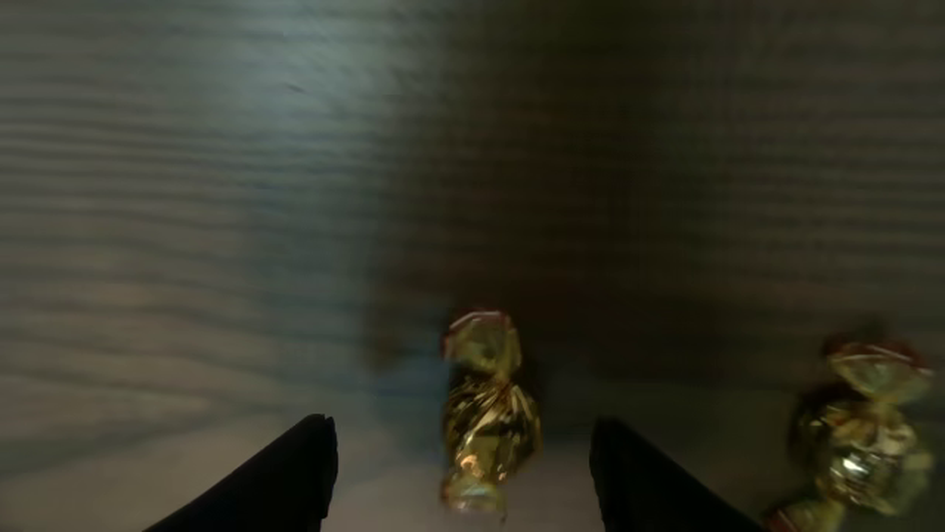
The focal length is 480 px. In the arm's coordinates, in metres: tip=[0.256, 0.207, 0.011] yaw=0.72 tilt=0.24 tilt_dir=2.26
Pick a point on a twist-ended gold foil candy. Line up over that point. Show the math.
Twist-ended gold foil candy: at (485, 421)
Spot straight below the gripper: (476, 400)
Error right in the picture: about 0.001 m
Error up in the picture: about -0.005 m
Picture right, in the arm's axes = (cos(yaw), sin(yaw)) = (cos(0.72), sin(0.72)) = (0.752, 0.659)
Picture up, in the arm's axes = (-sin(yaw), cos(yaw)) = (-0.659, 0.752)
Move = error right * picture right + error up * picture up = 0.001 * (0.752, 0.659) + (-0.005) * (-0.659, 0.752) = (0.004, -0.003) m
Goal = tip + move = (0.256, 0.207) + (0.004, -0.003) = (0.260, 0.204) m
Distance to move = sqrt(0.004^2 + (-0.003)^2) = 0.005 m
Lined up before the move (within 0.02 m)? 0.005 < 0.02, so yes
